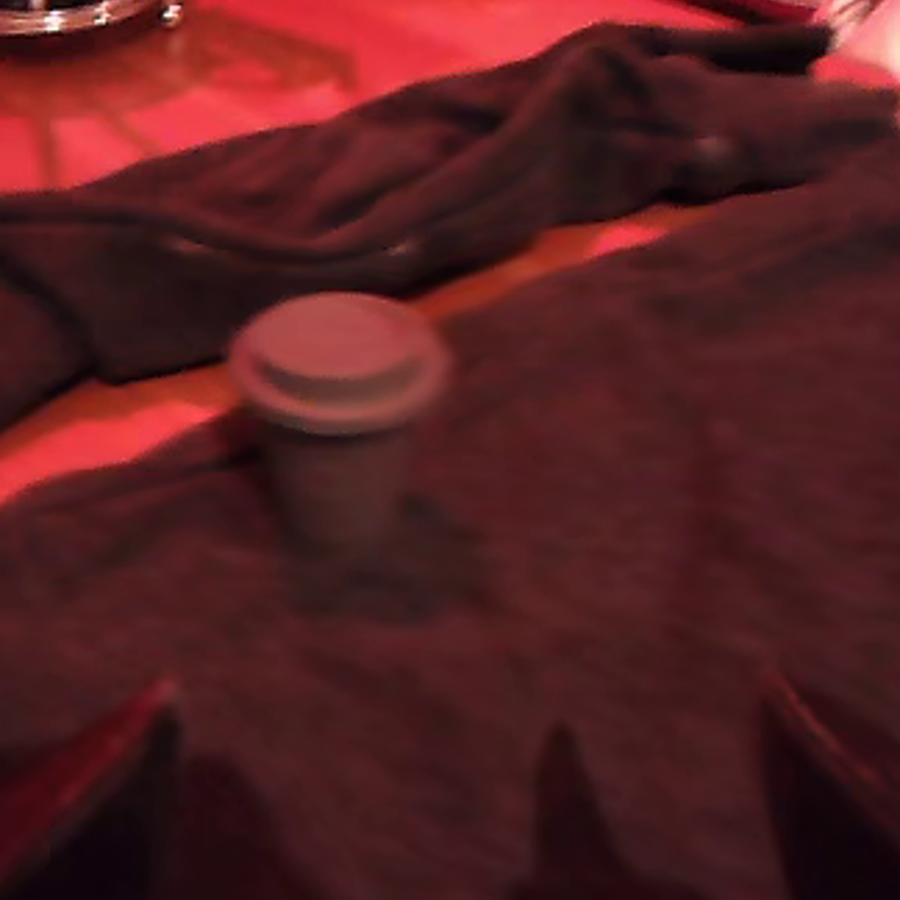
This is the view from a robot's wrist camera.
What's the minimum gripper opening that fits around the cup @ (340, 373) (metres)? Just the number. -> 0.032
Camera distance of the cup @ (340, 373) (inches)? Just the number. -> 7.9
